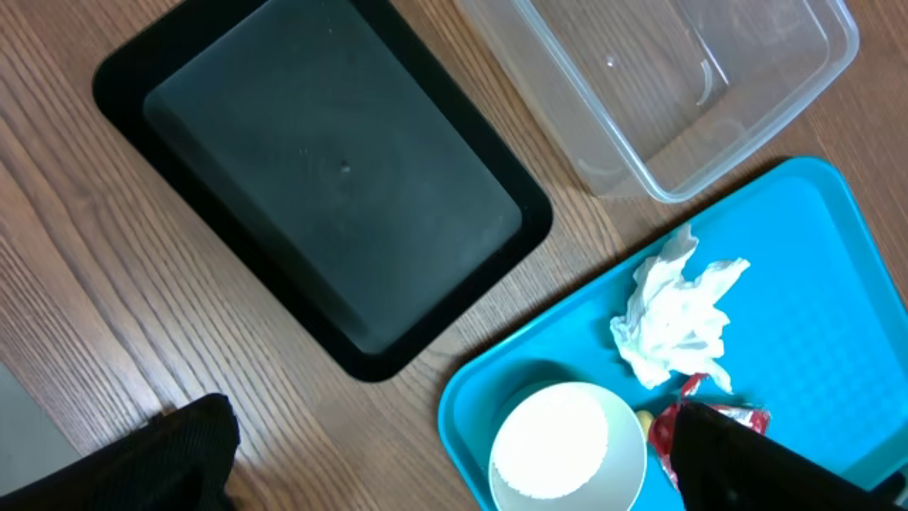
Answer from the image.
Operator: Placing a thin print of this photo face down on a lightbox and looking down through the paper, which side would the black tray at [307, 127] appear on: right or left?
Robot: right
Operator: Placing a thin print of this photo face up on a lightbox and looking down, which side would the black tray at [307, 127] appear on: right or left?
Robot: left
